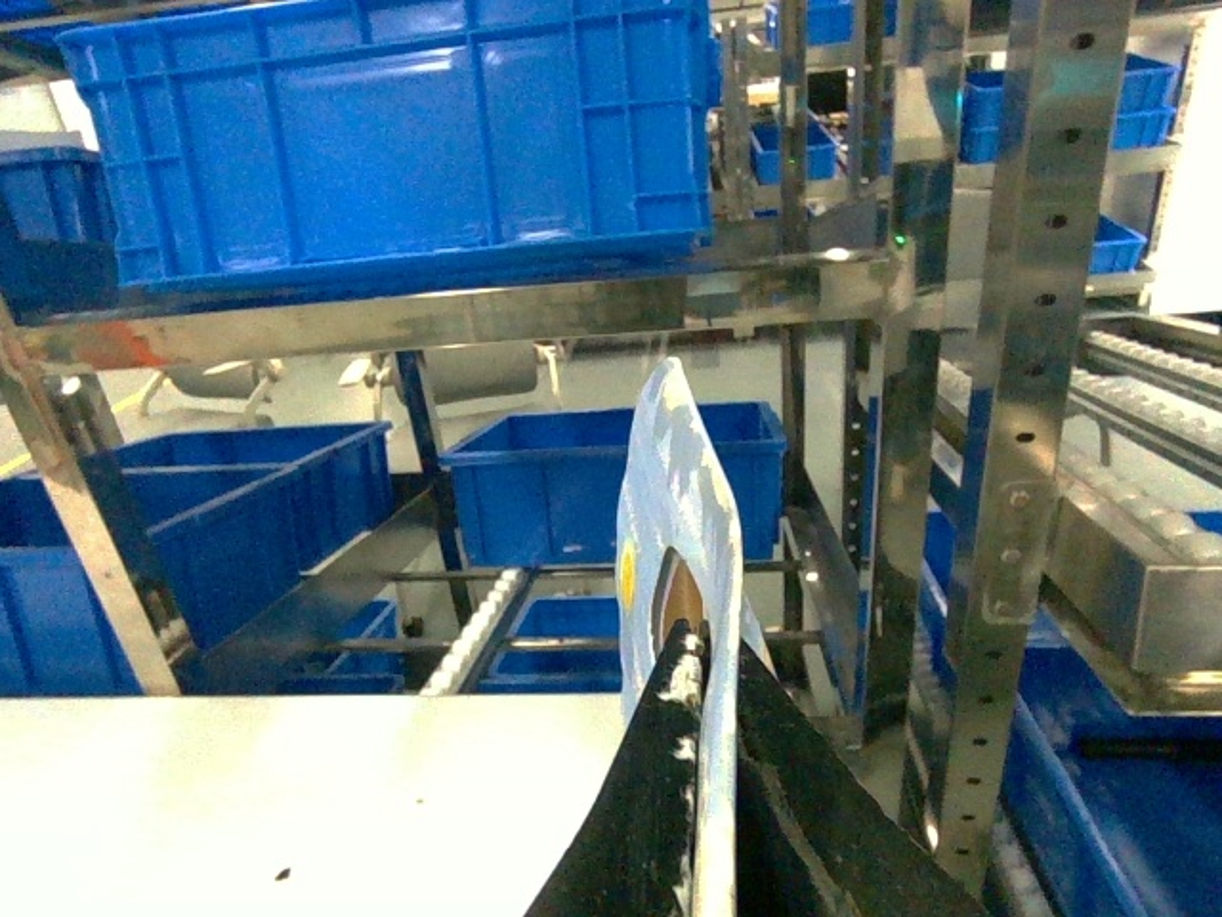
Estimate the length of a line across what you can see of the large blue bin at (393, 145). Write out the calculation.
True size ~ 40.8 cm
Edges: (102, 145), (705, 145)
Size in the image = 705 - 102 = 603 px
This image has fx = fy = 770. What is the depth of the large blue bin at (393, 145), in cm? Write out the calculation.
Distance from the camera = focal length * true size / size in the image = 770 * 40.8 / 603 = 52.1 cm
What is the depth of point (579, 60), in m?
0.476
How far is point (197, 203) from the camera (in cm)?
51.8
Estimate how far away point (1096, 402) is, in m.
0.933
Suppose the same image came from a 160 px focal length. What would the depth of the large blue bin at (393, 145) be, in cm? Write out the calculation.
Distance from the camera = focal length * true size / size in the image = 160 * 40.8 / 603 = 10.8 cm
